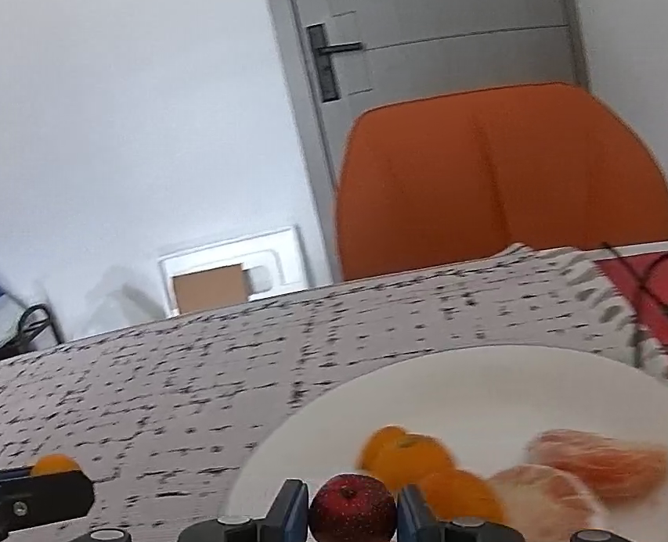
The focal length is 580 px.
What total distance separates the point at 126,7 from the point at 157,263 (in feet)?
2.765

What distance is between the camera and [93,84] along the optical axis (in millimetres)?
1693

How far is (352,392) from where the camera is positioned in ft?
0.982

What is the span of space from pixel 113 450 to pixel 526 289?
32.9 cm

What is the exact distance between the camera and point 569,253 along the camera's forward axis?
528mm

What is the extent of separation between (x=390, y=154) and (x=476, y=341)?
17.02 inches

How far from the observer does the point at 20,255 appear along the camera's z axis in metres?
1.879

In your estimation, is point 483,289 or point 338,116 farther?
point 338,116

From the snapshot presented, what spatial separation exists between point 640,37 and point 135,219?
1.548 m

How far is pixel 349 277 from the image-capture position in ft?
2.369

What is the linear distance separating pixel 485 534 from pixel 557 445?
0.163m

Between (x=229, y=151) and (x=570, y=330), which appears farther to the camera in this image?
(x=229, y=151)

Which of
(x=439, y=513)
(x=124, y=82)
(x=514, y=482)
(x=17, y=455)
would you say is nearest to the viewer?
(x=439, y=513)

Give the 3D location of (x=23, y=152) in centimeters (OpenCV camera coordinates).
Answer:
(-104.8, -43.6, 176.8)

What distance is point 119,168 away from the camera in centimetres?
177.3

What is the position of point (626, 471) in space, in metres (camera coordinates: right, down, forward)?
(0.117, 0.077, 0.202)

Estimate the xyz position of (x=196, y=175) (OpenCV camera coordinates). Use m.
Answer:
(-0.422, -0.302, 1.768)

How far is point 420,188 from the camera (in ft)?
2.532

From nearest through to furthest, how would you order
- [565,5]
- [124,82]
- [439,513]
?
[439,513] → [565,5] → [124,82]

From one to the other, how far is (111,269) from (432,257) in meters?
1.420

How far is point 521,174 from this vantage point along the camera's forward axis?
0.796m

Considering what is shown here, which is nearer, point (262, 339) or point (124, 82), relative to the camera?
point (262, 339)

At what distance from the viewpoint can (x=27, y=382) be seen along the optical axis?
20.62 inches
